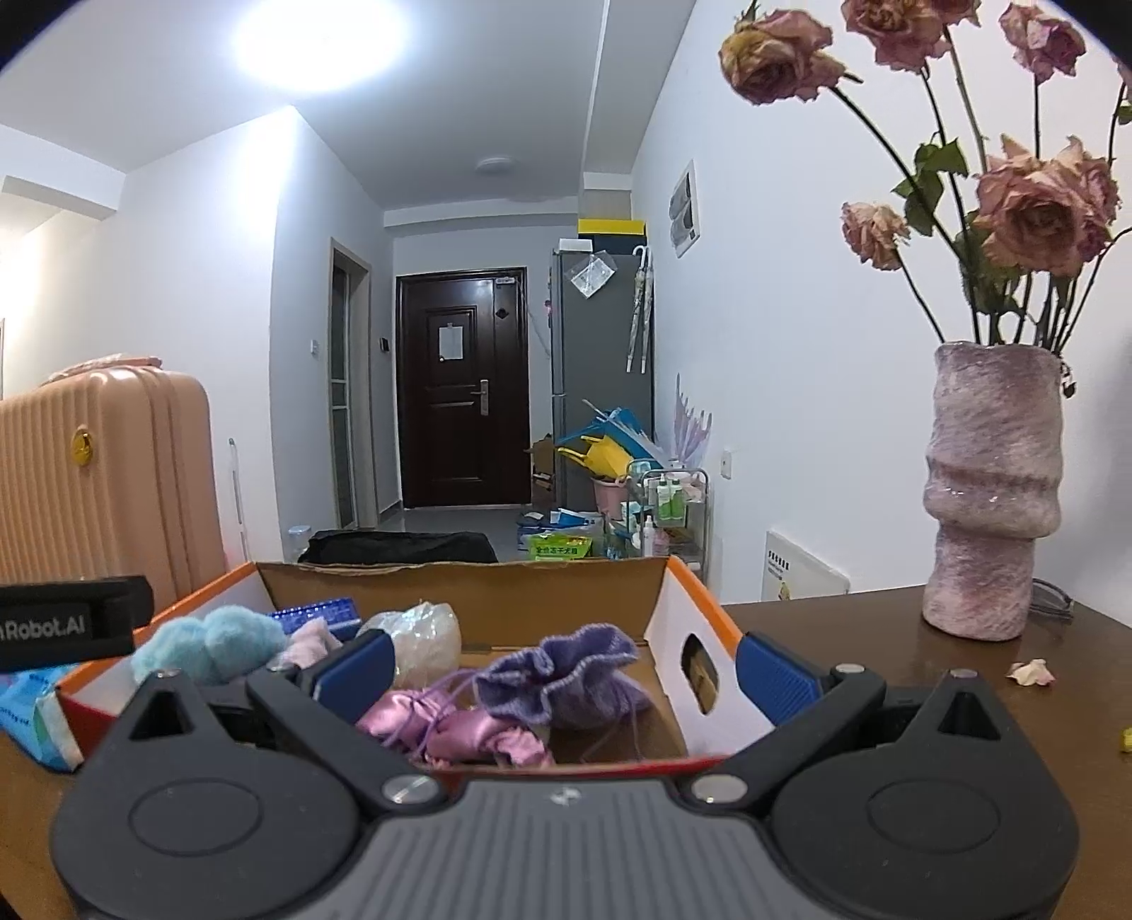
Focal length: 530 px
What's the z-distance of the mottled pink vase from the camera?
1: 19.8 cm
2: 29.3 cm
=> 2
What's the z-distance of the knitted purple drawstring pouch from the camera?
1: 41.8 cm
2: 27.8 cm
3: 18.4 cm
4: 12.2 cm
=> 3
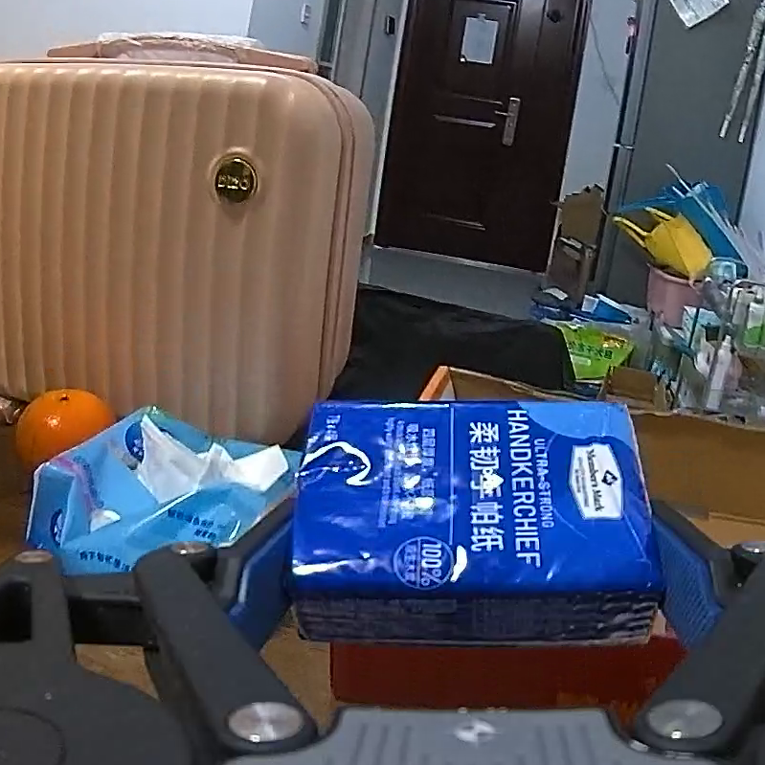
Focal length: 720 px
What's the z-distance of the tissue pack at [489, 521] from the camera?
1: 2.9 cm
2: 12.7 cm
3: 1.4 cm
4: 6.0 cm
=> 2
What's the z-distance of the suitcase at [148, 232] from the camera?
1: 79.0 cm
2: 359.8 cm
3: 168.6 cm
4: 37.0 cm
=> 4
